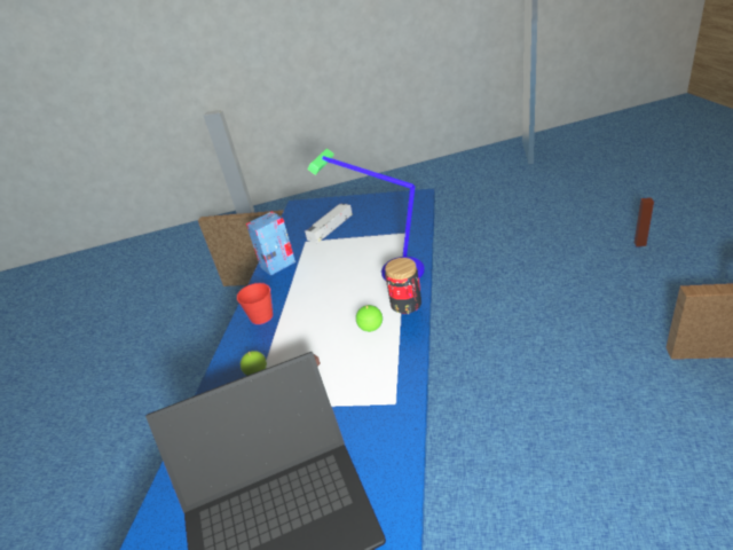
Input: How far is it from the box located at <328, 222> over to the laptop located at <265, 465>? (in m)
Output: 0.89
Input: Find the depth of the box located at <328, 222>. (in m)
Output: 1.73
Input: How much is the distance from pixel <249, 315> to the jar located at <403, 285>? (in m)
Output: 0.42
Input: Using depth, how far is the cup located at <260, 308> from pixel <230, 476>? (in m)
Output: 0.48
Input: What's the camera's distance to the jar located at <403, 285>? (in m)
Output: 1.30
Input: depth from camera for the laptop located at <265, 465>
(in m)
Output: 1.02
